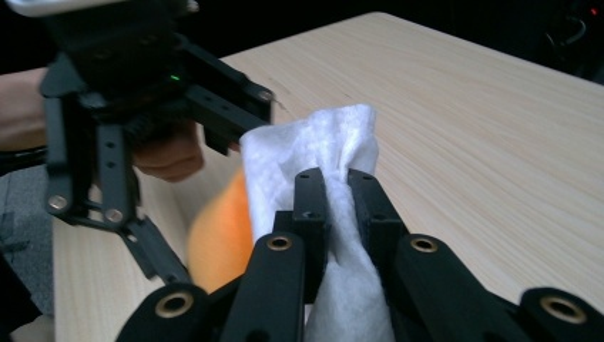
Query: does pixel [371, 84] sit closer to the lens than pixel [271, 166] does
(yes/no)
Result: No.
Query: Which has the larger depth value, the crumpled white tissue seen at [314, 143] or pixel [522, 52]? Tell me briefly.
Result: Pixel [522, 52] lies farther out.
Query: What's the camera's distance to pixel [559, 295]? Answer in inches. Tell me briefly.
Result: The camera is 2.1 in from pixel [559, 295].
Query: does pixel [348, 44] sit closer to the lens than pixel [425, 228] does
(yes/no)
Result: No.
